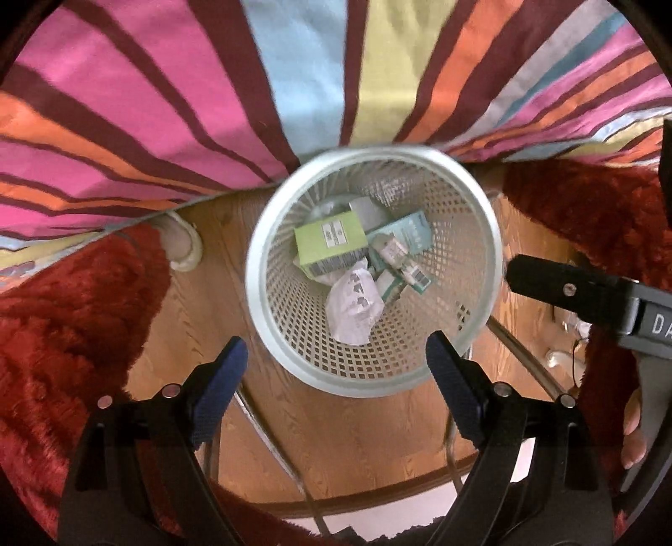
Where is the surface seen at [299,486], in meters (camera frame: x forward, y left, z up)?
(0.566, 0.108, -0.632)

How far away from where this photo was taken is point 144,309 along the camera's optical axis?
0.198 m

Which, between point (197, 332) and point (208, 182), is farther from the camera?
point (197, 332)

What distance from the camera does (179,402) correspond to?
6.4 cm

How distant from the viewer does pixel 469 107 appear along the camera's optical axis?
4.30 inches

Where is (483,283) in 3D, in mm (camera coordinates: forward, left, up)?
(249, -161, -11)

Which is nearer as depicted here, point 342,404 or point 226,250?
point 226,250

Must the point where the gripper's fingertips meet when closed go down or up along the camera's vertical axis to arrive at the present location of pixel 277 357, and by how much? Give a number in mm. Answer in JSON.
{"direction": "down", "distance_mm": 40}

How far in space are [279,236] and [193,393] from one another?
0.174 m

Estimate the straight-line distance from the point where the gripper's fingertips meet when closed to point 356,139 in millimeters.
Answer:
126

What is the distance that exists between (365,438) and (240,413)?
0.326 meters

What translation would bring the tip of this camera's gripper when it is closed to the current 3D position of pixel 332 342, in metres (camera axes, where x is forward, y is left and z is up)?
(0.167, 0.004, -0.046)

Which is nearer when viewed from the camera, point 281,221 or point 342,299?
point 281,221

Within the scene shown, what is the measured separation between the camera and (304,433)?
54.4 cm

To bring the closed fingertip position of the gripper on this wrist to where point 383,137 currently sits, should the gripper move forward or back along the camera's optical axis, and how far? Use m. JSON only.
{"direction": "forward", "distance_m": 0.025}

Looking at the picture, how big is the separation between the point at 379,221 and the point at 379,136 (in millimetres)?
195

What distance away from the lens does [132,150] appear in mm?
82

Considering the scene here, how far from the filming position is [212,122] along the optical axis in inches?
3.56

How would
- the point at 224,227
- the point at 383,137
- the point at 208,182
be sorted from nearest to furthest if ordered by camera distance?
the point at 383,137, the point at 208,182, the point at 224,227

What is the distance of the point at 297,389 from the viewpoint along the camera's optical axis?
50.7 centimetres

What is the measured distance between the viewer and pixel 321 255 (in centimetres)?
30.3

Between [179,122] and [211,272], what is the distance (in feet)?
1.264

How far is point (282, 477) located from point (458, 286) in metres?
0.735

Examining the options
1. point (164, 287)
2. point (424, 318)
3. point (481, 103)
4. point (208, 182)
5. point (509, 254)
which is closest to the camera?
point (481, 103)

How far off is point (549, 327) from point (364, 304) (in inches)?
28.28

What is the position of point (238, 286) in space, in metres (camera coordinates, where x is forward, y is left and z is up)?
(0.440, 0.174, -0.024)

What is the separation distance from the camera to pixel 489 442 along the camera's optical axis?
1.89 inches
